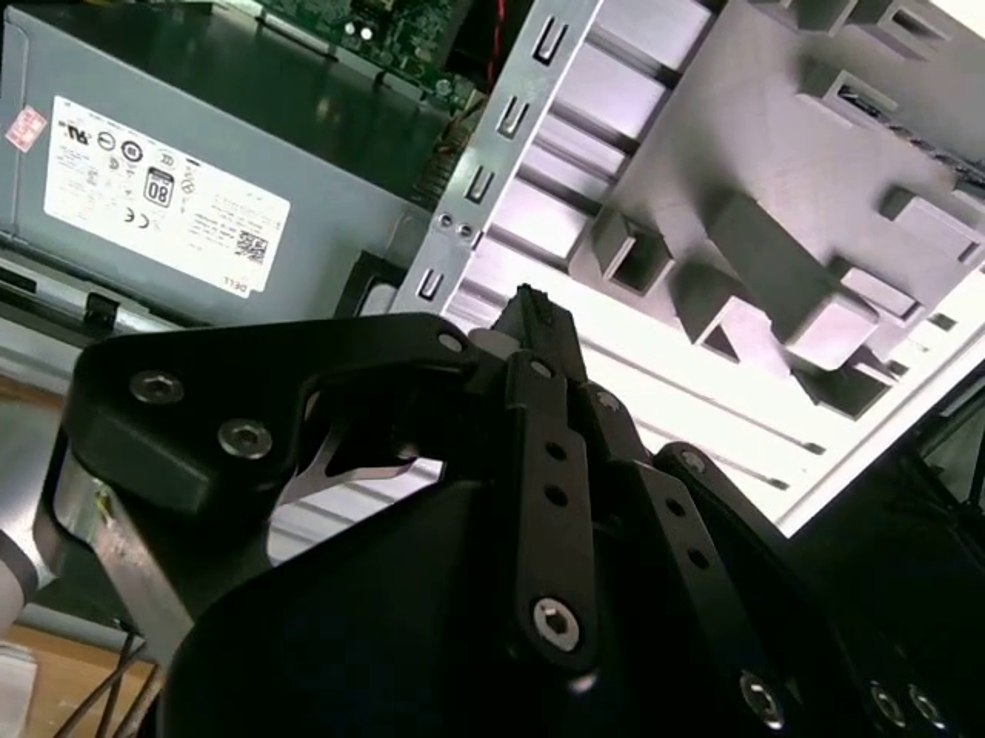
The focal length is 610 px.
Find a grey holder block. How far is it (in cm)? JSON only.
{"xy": [822, 323], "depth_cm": 23.3}
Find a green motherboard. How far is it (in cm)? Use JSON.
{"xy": [397, 34], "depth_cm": 30.2}
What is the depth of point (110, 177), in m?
0.202
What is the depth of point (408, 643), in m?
0.064
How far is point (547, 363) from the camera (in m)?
0.127
